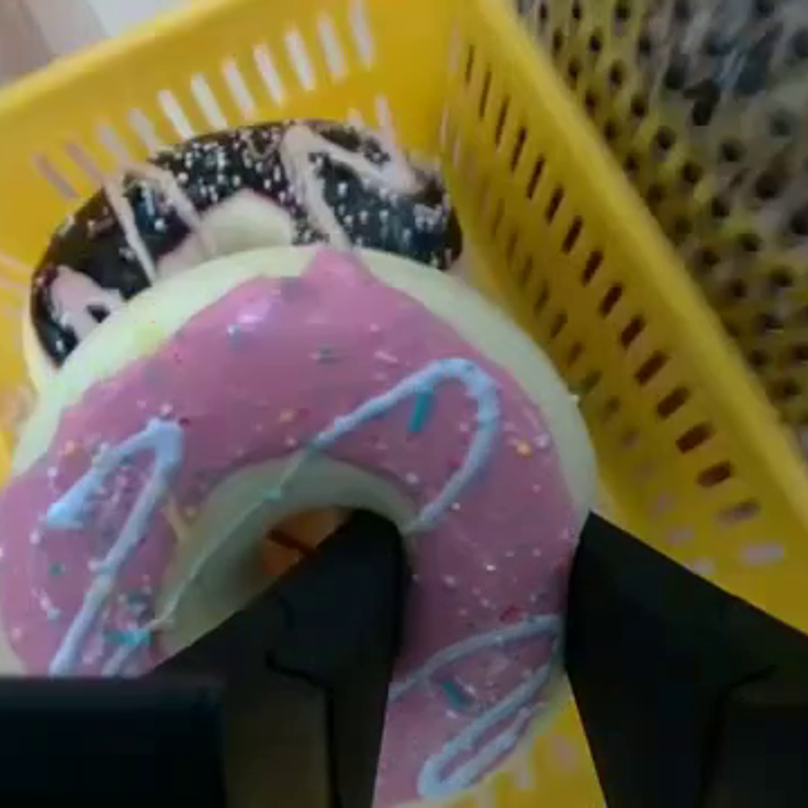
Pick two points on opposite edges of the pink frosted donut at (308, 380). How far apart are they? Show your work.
Actual size ~ 6.9 cm
Edges: (41, 398), (564, 597)
Size in the image = sqrt((564 - 41)**2 + (597 - 398)**2) = 560 px
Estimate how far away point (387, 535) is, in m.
0.090
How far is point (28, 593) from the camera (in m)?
0.087
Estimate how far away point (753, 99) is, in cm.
11.1
